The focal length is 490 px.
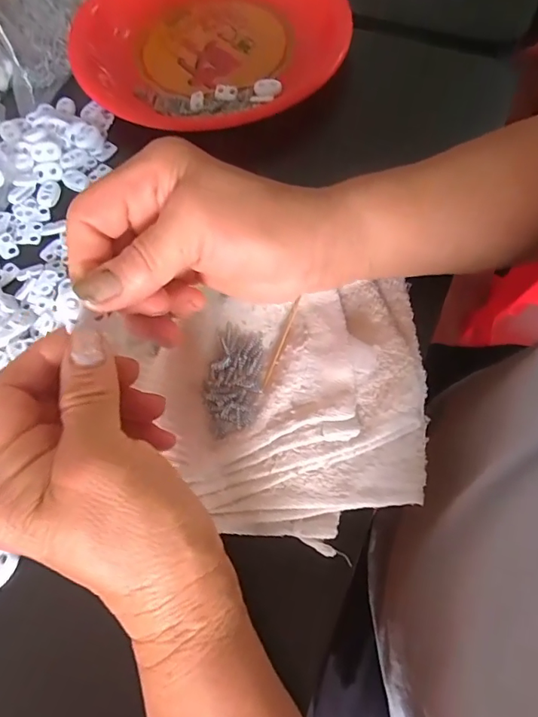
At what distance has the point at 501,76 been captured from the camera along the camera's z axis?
17.01 inches

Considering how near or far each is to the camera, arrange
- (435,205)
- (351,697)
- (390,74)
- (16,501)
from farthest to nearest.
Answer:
(390,74), (351,697), (435,205), (16,501)

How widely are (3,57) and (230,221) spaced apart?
345mm

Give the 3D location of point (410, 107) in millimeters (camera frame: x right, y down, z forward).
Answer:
(143, -255, 484)

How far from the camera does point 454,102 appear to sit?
1.538ft

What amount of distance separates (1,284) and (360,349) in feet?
0.82

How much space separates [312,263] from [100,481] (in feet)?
0.44

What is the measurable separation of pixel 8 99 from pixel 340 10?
0.29 metres

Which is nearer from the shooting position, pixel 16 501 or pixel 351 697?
pixel 16 501

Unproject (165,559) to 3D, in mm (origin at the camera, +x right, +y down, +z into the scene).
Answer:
(-38, 73, 183)

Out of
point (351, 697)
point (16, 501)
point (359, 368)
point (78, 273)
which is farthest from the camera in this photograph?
point (351, 697)

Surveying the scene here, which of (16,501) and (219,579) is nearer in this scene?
(16,501)

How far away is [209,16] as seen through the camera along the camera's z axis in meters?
0.43

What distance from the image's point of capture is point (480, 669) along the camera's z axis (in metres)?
0.21

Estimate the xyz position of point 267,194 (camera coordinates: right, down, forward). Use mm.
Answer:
(0, -72, 213)

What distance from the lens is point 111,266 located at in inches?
8.53

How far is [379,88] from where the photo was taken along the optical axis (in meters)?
0.47

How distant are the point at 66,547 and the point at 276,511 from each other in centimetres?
11.6

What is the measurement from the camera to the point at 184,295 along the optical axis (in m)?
0.25

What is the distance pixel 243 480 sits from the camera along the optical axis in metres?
0.27

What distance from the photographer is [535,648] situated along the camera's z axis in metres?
0.19

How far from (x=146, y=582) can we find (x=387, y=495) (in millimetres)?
139

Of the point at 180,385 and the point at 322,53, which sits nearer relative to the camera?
the point at 180,385
